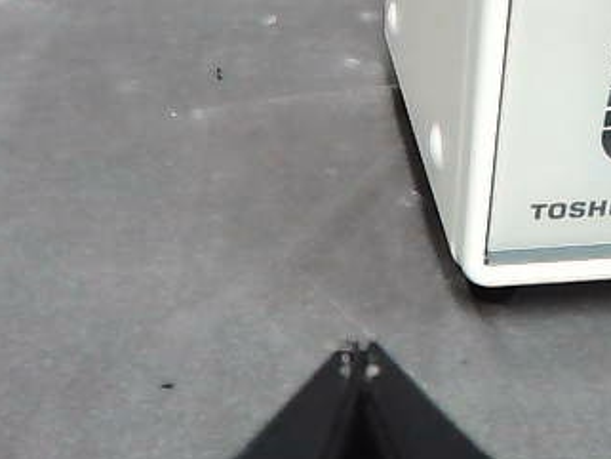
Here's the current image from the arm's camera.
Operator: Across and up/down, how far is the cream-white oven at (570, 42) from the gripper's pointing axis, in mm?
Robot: right: 58, then up: 27
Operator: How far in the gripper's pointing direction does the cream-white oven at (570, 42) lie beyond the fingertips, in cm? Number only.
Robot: 13.7
